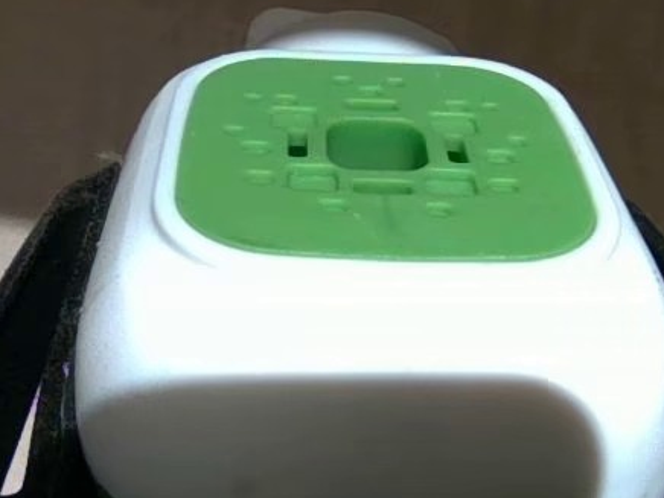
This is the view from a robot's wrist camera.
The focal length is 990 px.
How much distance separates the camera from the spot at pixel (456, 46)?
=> about 19.6 cm
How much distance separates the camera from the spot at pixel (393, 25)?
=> about 19.3 cm
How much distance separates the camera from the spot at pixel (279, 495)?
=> about 7.3 cm
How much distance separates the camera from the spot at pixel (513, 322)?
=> about 7.2 cm
